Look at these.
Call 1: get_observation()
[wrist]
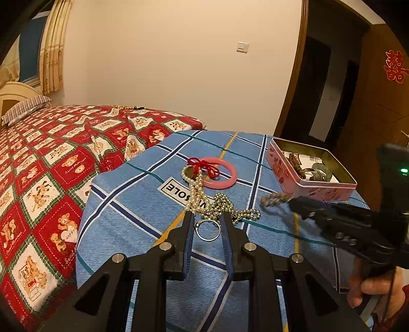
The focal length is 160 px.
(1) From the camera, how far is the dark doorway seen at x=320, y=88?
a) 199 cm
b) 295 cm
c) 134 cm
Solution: a
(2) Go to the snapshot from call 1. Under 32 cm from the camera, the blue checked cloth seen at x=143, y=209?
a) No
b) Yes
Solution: b
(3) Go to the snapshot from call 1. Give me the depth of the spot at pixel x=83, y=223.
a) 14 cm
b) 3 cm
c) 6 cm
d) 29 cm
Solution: a
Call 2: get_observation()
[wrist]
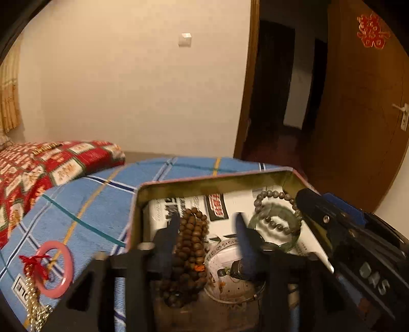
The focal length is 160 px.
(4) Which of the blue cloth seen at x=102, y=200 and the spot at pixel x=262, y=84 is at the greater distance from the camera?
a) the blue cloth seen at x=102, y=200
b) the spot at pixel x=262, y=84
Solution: b
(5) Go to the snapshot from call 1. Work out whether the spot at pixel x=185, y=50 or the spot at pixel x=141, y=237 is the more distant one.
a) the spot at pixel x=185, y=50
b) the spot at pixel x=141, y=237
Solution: a
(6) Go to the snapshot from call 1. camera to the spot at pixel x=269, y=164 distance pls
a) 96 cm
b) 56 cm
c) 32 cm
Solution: c
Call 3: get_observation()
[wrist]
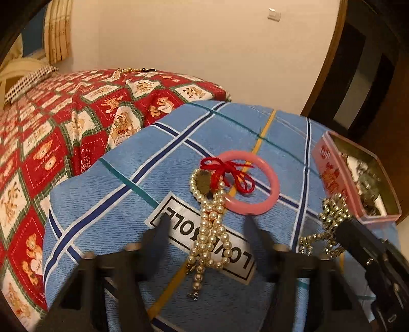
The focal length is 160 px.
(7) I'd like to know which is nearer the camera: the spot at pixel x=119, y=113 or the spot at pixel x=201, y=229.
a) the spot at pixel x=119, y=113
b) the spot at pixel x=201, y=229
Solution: b
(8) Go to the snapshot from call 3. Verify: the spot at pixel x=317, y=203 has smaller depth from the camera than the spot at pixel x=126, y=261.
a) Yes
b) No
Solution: b
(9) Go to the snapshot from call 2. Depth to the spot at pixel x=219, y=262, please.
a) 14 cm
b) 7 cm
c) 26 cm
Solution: a
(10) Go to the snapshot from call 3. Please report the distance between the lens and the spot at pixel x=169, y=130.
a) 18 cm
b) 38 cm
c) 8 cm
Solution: a
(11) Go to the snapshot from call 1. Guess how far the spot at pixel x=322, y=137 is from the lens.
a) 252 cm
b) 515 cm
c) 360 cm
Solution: a
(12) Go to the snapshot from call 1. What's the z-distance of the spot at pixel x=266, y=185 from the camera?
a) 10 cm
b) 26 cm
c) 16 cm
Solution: b
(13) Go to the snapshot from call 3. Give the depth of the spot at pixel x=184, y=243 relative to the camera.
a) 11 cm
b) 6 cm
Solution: a
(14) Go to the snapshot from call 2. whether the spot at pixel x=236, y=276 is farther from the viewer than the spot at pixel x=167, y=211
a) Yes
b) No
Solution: b
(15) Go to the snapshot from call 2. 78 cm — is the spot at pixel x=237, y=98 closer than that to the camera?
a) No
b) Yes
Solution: a
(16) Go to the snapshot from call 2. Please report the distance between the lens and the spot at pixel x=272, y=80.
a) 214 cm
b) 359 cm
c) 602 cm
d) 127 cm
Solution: a
